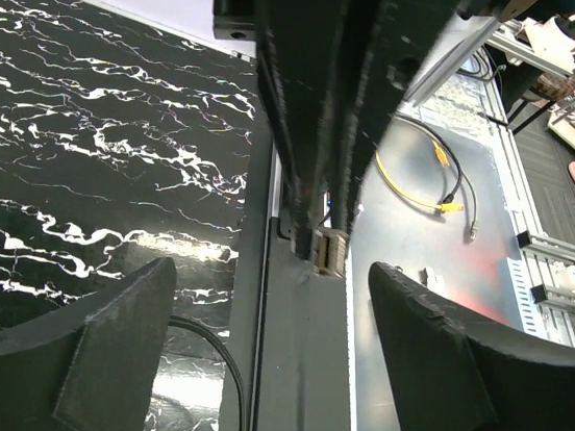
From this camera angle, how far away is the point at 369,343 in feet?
1.82

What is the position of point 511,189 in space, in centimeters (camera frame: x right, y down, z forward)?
(47.7, -5.4, 87.0)

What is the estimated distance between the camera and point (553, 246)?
813mm

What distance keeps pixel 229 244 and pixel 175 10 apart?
0.45m

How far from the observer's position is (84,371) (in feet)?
0.26

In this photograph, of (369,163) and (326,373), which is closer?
(369,163)

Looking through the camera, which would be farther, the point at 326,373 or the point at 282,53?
the point at 326,373

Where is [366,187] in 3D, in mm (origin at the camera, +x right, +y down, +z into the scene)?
(133, -47, 695)

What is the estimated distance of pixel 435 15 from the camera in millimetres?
99

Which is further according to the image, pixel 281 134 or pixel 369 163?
pixel 281 134

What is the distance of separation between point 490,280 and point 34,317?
686 millimetres

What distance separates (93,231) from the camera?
0.48 m

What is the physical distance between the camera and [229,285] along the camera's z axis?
514mm

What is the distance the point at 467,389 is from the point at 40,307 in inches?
17.82

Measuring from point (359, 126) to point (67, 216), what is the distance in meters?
0.45

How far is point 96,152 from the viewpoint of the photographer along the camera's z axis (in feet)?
1.72

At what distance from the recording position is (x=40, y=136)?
1.652ft
